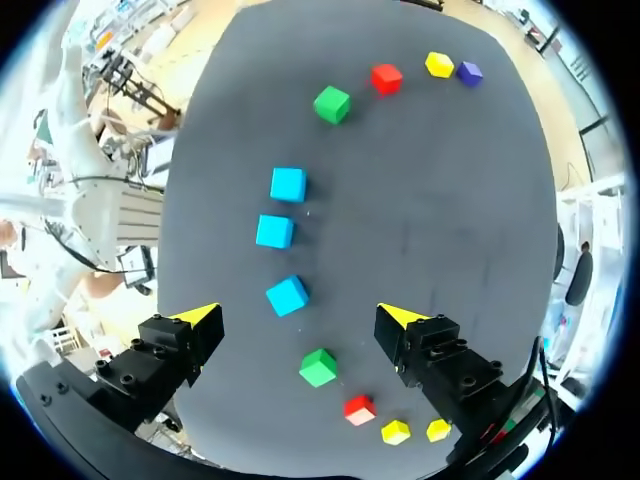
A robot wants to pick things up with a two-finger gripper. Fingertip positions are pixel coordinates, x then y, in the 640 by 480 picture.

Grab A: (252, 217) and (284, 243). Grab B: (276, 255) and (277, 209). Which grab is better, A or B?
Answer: B

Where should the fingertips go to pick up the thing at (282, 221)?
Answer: [[256, 229], [302, 235]]

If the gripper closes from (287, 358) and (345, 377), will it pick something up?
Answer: Yes

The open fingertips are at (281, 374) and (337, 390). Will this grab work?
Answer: No

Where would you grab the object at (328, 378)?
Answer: [[296, 374], [345, 350]]

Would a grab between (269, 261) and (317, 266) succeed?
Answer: No

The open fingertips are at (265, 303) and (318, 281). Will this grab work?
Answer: Yes

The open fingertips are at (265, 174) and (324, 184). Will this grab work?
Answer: Yes

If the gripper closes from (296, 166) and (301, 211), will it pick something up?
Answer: Yes

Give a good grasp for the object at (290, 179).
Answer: [[268, 187], [315, 189]]

